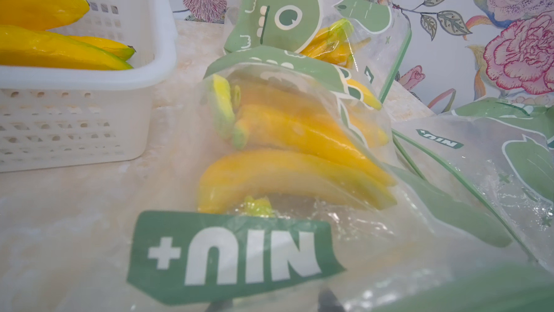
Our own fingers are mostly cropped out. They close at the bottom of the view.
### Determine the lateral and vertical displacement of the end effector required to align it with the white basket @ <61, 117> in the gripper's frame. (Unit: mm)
The sideways and vertical offset from the gripper's axis to the white basket @ <61, 117> is 137 mm to the left and 62 mm up.

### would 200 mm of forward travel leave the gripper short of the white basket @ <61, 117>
no

